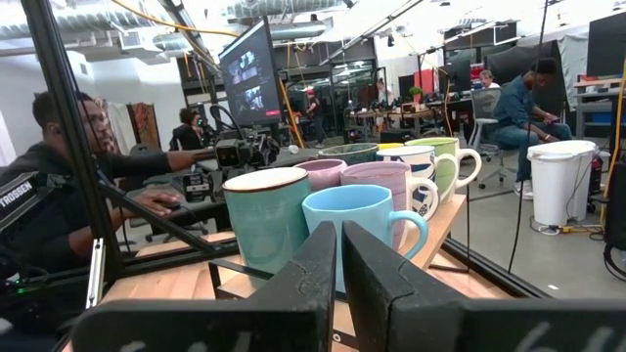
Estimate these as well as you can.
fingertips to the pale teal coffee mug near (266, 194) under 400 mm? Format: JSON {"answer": true}
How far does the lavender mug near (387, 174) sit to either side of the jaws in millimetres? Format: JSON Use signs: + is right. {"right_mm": 78}
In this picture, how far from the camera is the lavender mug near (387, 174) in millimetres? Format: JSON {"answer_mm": 372}
